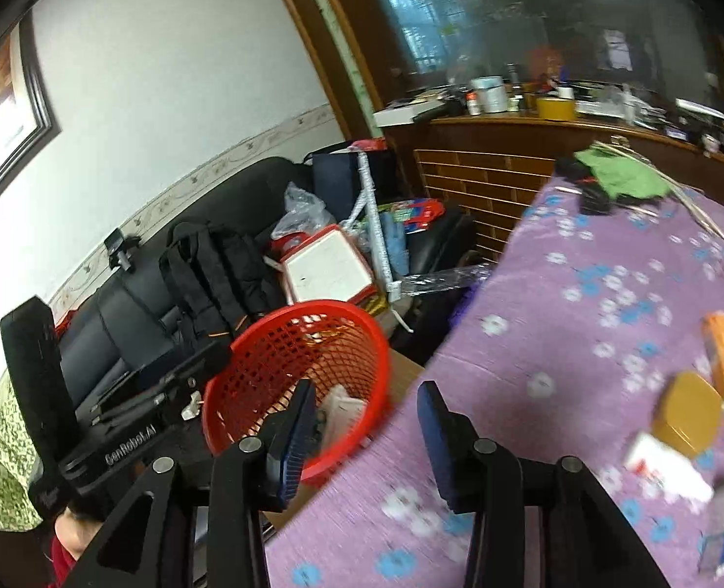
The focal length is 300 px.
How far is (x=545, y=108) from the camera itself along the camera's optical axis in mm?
539

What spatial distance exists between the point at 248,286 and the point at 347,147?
26.21 inches

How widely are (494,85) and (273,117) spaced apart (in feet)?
3.297

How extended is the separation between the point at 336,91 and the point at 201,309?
1.055m

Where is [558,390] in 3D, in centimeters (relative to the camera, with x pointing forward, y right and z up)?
(20.2, 16.4, -7.8)

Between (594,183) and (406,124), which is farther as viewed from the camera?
(406,124)

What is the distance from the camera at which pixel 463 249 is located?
0.980 m

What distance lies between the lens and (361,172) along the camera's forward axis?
3.177 ft

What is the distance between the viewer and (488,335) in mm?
269

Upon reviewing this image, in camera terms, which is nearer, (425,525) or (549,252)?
(425,525)

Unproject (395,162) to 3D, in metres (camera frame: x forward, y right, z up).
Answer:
(1.096, 0.128, 0.518)

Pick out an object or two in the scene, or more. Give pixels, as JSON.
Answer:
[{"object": "yellow box", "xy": [686, 415]}, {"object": "white box", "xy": [657, 462]}]

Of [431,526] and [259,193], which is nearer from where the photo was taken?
[431,526]

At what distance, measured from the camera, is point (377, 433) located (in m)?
0.236

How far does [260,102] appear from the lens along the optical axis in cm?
114.9

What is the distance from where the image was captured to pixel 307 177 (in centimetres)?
110.8

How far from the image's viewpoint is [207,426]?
25.3 cm

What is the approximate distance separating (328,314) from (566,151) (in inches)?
27.97
